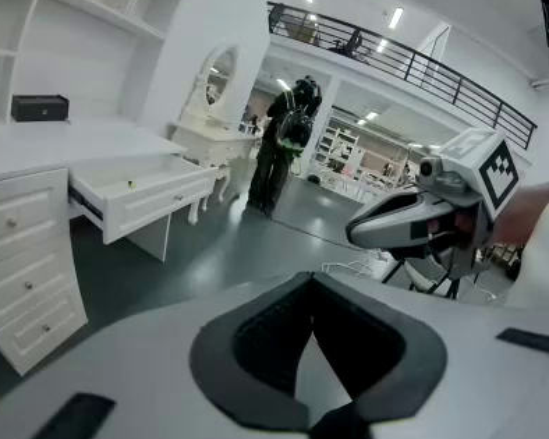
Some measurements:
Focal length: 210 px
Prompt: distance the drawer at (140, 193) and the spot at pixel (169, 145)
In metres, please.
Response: about 0.487 metres

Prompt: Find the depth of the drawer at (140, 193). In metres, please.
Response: about 0.586 metres

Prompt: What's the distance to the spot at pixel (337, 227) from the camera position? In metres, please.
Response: about 2.849 metres

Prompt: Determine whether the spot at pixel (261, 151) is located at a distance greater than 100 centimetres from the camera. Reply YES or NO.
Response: YES

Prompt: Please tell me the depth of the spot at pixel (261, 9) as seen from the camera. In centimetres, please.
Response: about 154.2 centimetres

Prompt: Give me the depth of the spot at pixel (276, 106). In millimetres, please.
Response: about 1891 millimetres

